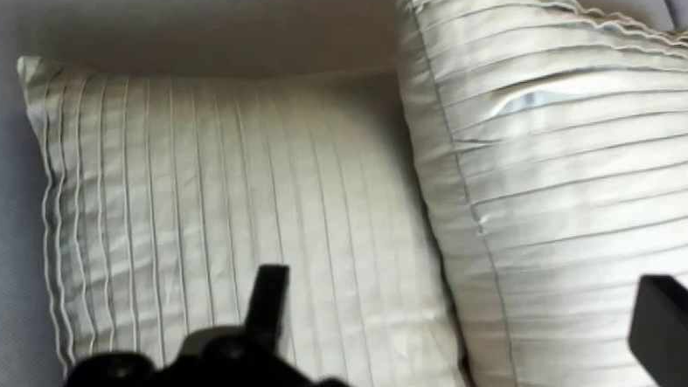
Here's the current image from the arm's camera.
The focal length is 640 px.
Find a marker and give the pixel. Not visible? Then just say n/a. n/a
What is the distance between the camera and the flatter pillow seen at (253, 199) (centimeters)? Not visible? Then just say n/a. Around 33.4cm.
